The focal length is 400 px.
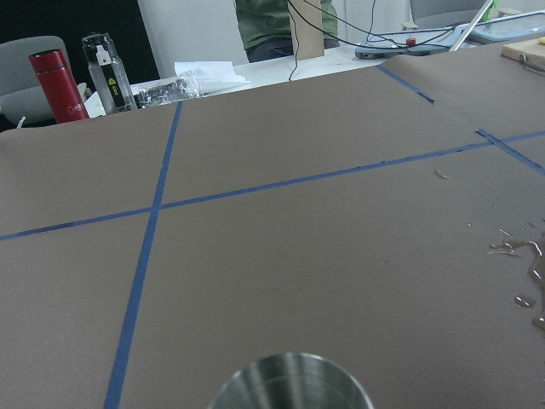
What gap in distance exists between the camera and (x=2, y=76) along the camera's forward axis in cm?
213.2

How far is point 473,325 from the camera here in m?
0.263

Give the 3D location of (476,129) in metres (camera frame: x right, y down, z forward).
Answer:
(0.257, -0.098, 0.499)

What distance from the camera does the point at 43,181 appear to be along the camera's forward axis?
0.564 metres

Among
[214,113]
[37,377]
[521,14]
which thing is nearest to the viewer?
[37,377]

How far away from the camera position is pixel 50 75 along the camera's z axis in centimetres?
76.5

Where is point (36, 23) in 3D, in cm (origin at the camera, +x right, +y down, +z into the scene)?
(-129.3, -100.1, 214.9)

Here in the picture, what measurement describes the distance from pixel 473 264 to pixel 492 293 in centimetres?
3.1

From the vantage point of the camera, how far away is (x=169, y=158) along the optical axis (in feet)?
1.852

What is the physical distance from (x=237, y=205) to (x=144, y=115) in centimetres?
41.4

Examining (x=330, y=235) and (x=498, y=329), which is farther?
(x=330, y=235)

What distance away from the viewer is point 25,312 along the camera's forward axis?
1.114 feet

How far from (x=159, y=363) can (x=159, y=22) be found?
8.055 ft

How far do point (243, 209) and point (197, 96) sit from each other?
727 millimetres

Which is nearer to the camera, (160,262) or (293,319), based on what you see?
(293,319)

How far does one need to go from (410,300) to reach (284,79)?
1002mm

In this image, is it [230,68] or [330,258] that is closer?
[330,258]

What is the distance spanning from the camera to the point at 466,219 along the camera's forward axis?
1.166 feet

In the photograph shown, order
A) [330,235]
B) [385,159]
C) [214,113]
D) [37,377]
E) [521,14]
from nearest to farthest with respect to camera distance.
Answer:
[37,377], [330,235], [385,159], [214,113], [521,14]

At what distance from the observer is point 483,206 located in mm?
367

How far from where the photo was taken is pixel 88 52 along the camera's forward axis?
2.615 feet

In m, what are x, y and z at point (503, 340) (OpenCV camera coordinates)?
(0.146, 0.085, 0.250)

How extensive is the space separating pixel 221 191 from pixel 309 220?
0.408ft
